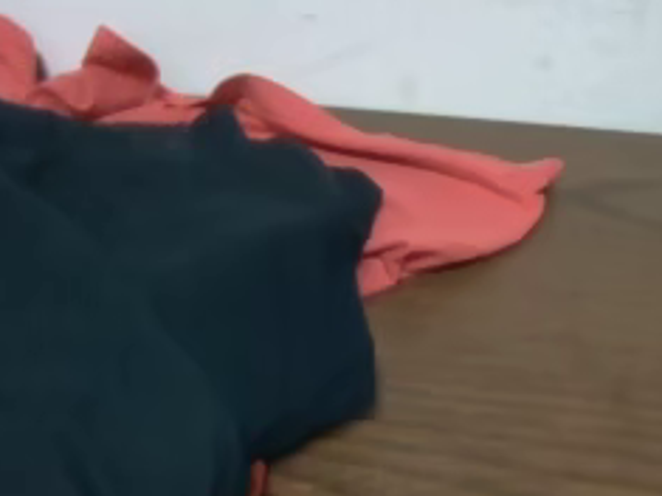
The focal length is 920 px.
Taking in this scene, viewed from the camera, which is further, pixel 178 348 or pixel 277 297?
pixel 277 297

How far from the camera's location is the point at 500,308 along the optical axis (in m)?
0.422

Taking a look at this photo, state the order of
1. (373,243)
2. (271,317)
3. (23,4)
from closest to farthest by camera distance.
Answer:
(271,317) < (373,243) < (23,4)

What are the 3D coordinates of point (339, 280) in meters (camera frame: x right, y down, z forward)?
(0.005, 0.013, 0.366)

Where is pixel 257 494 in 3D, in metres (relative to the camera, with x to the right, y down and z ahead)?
(-0.023, 0.084, 0.324)

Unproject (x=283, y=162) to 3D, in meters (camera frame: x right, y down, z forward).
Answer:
(-0.021, -0.042, 0.466)

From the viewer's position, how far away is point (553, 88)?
1.941ft

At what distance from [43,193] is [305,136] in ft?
0.559

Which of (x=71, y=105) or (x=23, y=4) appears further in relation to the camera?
(x=23, y=4)

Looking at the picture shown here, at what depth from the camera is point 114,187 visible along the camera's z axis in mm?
424

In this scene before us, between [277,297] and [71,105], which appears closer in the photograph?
[277,297]

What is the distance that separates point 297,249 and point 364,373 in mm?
56

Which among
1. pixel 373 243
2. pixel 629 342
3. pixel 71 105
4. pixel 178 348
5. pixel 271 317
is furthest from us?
pixel 71 105

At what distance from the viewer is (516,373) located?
1.249 ft

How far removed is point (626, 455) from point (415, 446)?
8.1 centimetres

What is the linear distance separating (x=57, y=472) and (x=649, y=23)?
0.451 metres

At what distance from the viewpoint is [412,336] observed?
1.333 ft

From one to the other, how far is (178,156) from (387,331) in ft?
0.456

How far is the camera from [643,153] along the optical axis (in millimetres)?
567

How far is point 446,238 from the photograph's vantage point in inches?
17.96

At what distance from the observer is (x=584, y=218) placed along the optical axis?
0.495 m

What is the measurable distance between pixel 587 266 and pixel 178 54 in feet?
1.028

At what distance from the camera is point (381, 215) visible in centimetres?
47.0
